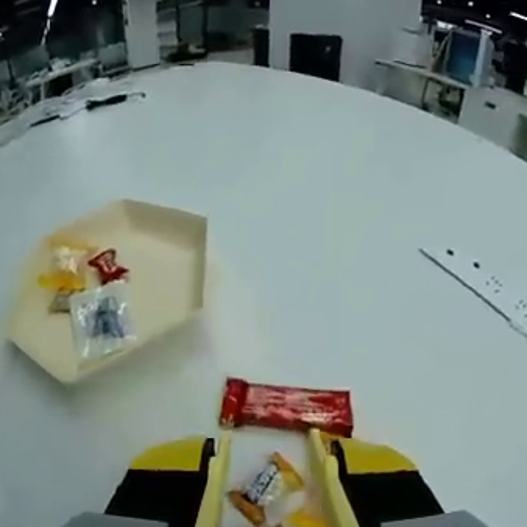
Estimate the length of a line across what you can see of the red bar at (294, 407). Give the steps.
True span ≈ 8.4 cm
Opposite edges: (223, 401), (352, 413)
Span in the image = √((352 − 223)² + (413 − 401)²) = 130 px
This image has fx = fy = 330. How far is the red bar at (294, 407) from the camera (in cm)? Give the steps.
Distance = focal length × true span / span in the image = 330 × 8.4 / 130 = 21.3 cm
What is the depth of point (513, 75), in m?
2.251
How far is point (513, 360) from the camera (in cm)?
23.5
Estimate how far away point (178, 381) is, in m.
0.226
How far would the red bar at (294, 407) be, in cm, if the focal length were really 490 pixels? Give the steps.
Distance = focal length × true span / span in the image = 490 × 8.4 / 130 = 31.7 cm
